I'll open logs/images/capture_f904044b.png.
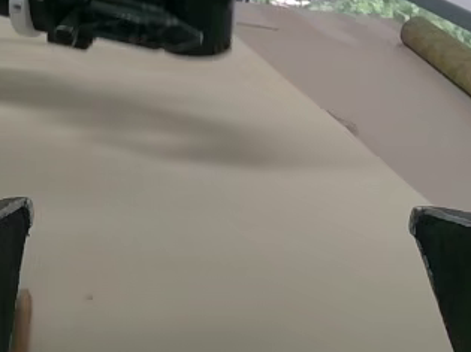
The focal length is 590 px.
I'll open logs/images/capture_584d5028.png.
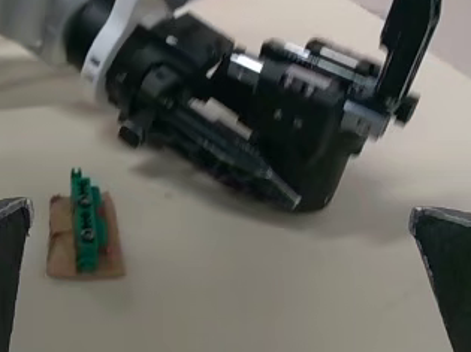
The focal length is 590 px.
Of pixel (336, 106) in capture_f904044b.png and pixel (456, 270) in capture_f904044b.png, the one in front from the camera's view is pixel (456, 270) in capture_f904044b.png.
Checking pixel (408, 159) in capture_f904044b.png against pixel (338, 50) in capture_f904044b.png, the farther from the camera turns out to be pixel (338, 50) in capture_f904044b.png.
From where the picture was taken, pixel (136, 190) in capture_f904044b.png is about 35.1 centimetres away.
